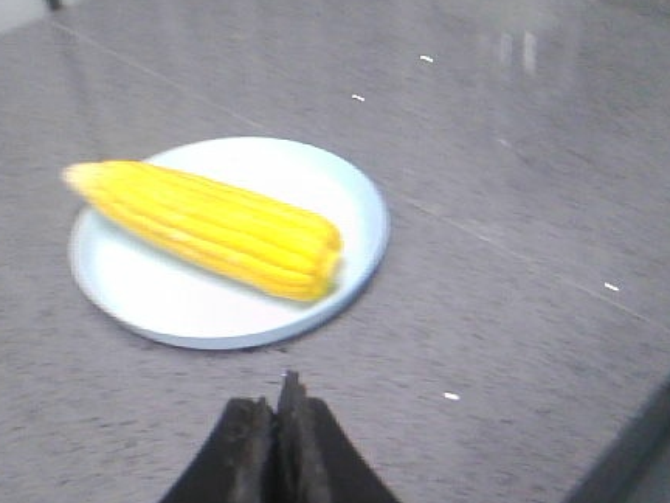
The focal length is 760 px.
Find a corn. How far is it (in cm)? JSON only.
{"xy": [275, 246], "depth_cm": 39.4}
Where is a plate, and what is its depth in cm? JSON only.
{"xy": [176, 303], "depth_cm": 42.3}
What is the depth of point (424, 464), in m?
0.34
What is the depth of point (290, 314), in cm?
40.6
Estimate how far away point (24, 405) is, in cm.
38.6
